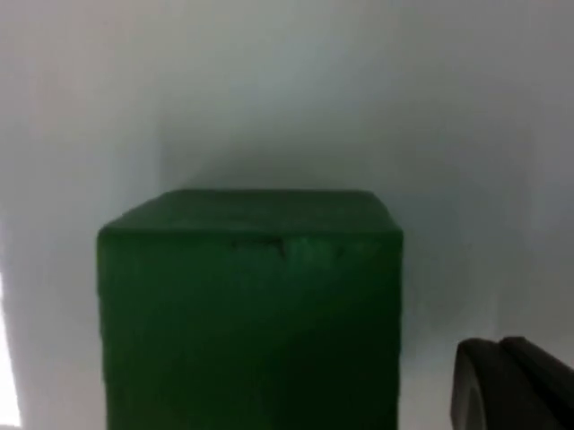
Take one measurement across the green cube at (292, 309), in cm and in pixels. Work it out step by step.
Physical size: about 4.9 cm
Edge pixels: (100, 309), (401, 309)
Size in pixels = 401 - 100 = 301 px
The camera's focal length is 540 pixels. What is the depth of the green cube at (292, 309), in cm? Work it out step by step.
Distance = focal length * physical size / size in pixels = 540 * 4.9 / 301 = 8.8 cm
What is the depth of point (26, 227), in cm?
14.2
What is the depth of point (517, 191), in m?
0.132
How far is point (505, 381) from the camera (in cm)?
9.7
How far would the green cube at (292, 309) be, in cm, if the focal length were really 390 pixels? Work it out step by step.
Distance = focal length * physical size / size in pixels = 390 * 4.9 / 301 = 6.3 cm
